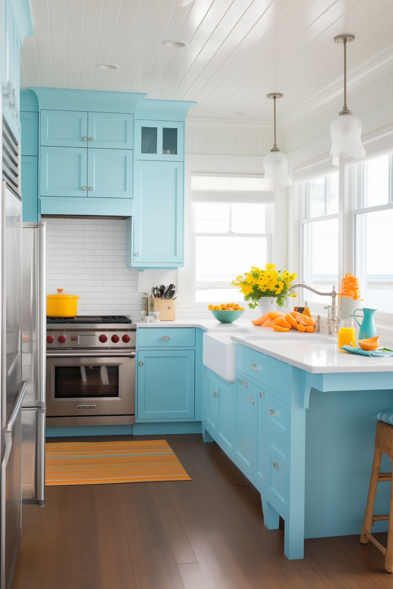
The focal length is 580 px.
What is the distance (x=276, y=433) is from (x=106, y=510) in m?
1.12

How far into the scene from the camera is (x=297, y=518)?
8.83ft

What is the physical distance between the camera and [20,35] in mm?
3231

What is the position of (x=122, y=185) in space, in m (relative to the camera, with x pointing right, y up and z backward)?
(-0.62, 0.91, -4.82)

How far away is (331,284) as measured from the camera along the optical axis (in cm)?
476

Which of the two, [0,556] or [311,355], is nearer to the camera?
[0,556]

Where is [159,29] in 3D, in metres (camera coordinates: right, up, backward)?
(-0.22, 1.52, -3.29)

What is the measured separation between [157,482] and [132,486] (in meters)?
0.17

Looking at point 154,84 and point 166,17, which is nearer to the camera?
point 166,17

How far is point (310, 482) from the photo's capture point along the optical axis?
2.88 meters

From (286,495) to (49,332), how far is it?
2.55 meters

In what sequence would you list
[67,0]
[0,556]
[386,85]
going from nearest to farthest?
[0,556], [67,0], [386,85]

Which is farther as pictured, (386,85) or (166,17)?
(386,85)

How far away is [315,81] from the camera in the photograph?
13.7 ft

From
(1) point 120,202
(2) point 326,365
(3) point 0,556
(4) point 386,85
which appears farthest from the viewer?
(1) point 120,202

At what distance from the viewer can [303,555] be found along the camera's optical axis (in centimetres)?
273

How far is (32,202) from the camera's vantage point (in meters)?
4.69

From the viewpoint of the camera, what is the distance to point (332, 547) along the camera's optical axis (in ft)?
9.24

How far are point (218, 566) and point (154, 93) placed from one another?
3.48 metres

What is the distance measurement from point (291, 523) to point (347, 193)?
2.56 metres

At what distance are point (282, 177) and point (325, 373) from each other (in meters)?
2.21

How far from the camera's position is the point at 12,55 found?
110 inches

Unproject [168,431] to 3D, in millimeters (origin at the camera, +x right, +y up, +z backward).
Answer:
(-237, -1161, -4926)
